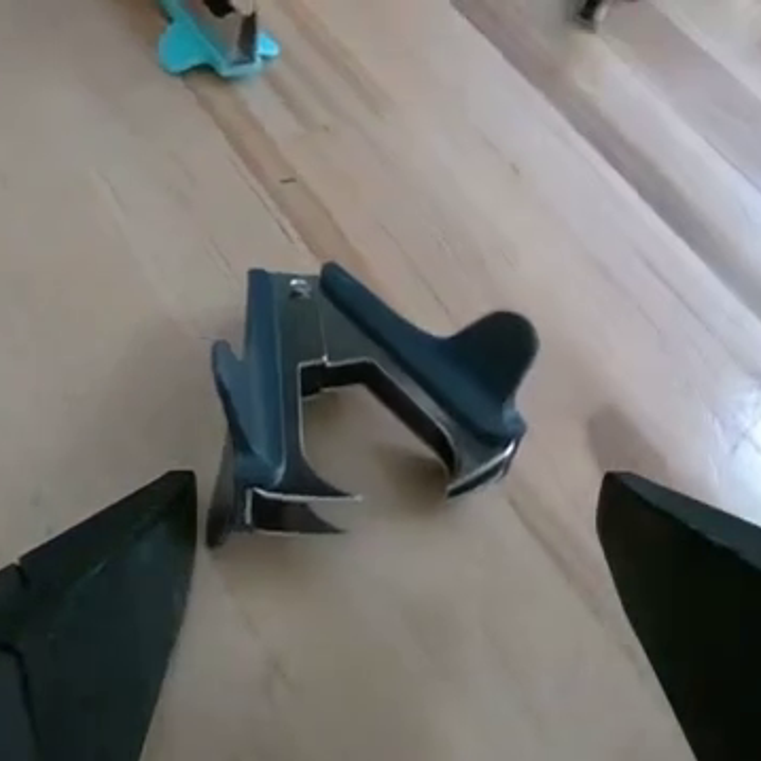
the dark staple remover @ (329, 340) forward separation from the gripper tips along the gripper's axis (metres)	0.017
the dark staple remover @ (329, 340) sideways correction (metres; use signs: + is right)	-0.014
